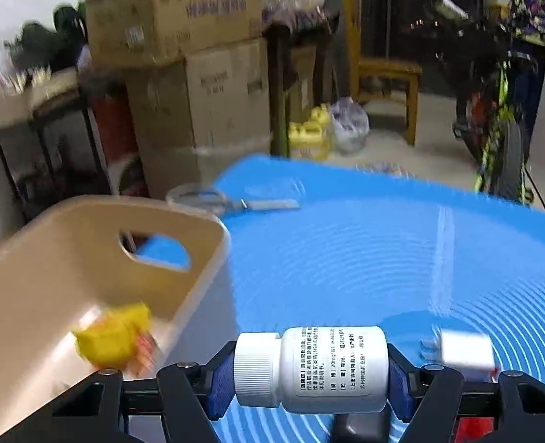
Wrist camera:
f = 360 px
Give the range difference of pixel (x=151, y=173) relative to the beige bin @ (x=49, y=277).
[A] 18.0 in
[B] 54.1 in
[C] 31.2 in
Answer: [C] 31.2 in
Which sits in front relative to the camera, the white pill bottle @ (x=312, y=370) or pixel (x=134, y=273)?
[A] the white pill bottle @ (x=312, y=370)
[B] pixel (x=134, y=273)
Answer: [A] the white pill bottle @ (x=312, y=370)
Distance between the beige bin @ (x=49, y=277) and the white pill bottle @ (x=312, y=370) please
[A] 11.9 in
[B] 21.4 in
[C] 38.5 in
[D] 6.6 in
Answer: [A] 11.9 in
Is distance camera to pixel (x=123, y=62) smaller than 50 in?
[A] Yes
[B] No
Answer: [A] Yes
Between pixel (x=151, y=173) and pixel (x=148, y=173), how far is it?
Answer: 0.6 in
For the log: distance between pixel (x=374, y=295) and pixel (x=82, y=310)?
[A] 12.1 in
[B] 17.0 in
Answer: [A] 12.1 in
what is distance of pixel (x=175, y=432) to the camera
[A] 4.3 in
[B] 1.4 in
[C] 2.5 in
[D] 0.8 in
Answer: [C] 2.5 in
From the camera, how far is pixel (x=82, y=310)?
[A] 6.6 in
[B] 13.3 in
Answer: [B] 13.3 in
